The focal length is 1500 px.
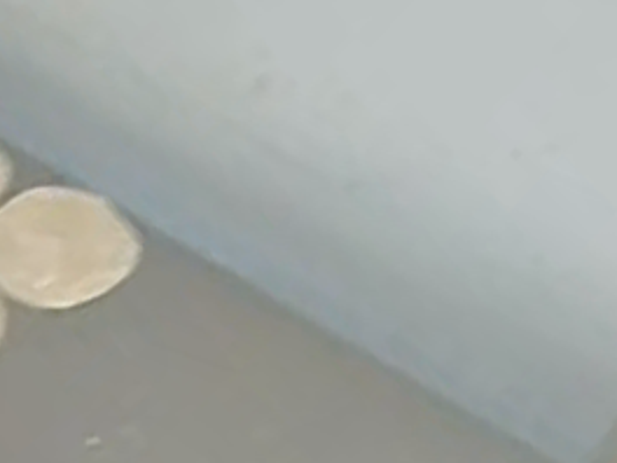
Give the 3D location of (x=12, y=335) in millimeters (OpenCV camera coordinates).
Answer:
(-140, 49, 702)

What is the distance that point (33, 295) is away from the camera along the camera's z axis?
0.727 metres

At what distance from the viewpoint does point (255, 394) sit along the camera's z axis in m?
0.696

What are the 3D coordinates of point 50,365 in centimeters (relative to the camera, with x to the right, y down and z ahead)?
(-12.0, 6.3, 69.3)

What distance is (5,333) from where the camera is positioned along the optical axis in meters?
0.705

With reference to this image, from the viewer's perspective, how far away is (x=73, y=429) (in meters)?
0.671

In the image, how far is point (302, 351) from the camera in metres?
0.714

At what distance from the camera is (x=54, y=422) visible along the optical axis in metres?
0.673

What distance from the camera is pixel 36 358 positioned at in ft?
2.279

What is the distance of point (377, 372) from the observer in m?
0.705

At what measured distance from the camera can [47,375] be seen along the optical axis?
68.9 cm
